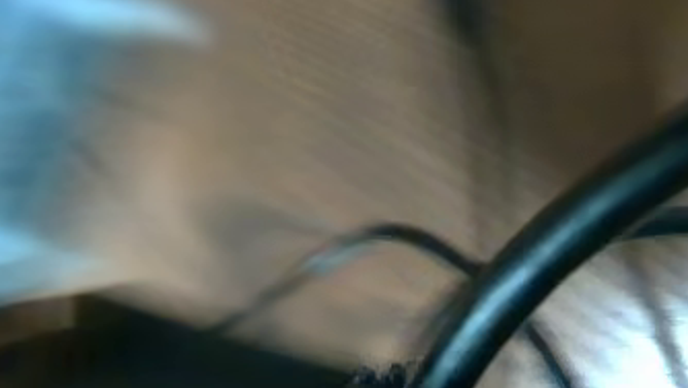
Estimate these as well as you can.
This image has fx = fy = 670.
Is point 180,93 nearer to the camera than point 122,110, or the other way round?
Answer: Point 180,93
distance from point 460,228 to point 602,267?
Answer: About 2.0 in
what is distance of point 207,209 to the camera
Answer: About 13.6 in
